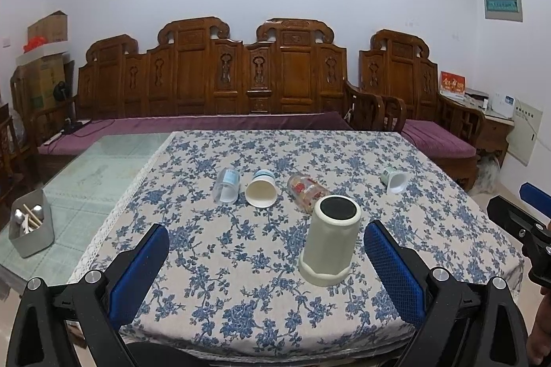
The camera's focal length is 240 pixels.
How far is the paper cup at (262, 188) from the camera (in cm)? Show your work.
Actual span ~ 6.9 cm
Endpoints: (248, 184), (278, 194)
Apparent span = sqrt((278 - 248)**2 + (194 - 184)**2) = 32 px
Distance from the camera = focal length * actual span / apparent span = 240 * 6.9 / 32 = 51.8 cm
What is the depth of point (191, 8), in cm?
141.8
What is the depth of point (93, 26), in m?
1.410
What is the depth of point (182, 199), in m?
0.557
